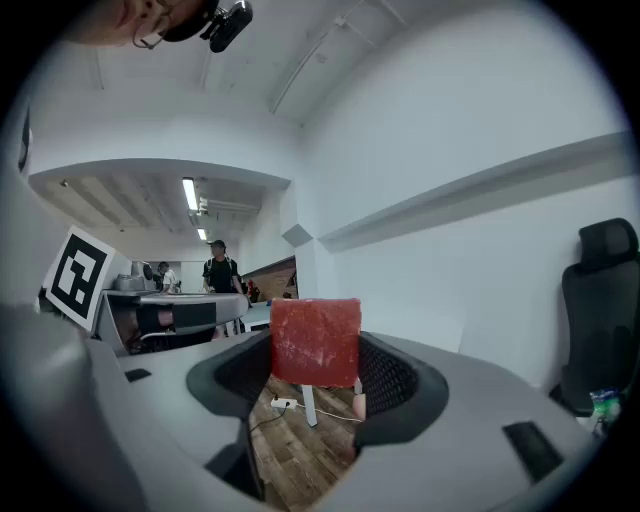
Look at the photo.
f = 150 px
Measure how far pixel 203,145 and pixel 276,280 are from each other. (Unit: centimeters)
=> 233.9 centimetres
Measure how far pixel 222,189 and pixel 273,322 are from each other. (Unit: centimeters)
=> 358.1 centimetres
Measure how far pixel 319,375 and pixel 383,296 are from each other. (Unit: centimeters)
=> 103.6 centimetres
